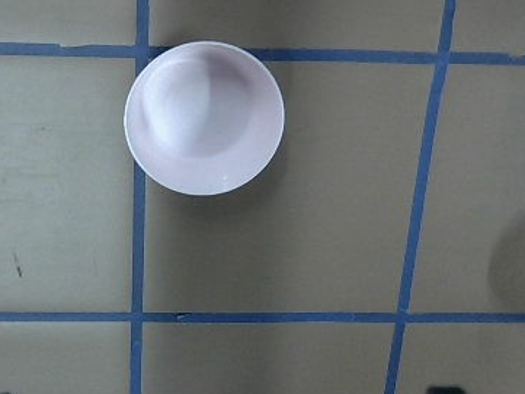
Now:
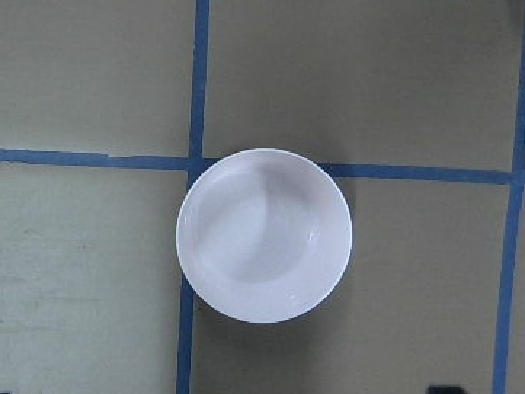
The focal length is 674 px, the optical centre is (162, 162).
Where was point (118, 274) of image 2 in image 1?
[75, 152]
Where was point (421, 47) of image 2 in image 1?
out of view
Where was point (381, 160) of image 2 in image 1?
[317, 44]
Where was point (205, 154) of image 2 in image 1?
[152, 42]
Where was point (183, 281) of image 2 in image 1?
[134, 160]
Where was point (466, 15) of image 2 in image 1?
out of view
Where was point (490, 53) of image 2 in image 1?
out of view
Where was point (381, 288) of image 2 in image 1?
[312, 159]
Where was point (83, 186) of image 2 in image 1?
[38, 74]
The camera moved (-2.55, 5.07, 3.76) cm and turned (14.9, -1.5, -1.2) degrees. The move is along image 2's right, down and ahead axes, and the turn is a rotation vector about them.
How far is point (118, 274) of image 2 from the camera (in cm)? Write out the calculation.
In image 1: (75, 152)
Lens distortion: small
Without the rotation = (75, 152) rotated by (-14.9, 1.5, 1.2) degrees = (89, 329)
Shift in y = 329 - 274 = 55 px
Pixels from centre = 329 - 162 = 167 px
Depth = (focal length * move down - pixels from centre * move ahead) / shift = (674 * 5.07 - 167 * 3.76) / 55 = (3417.18 - 627.92) / 55 = 2789.26 / 55 = 50.7 cm
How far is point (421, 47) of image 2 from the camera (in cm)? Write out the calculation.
In image 1: out of view, so can't triangulate
Depth ~ 49.7 cm
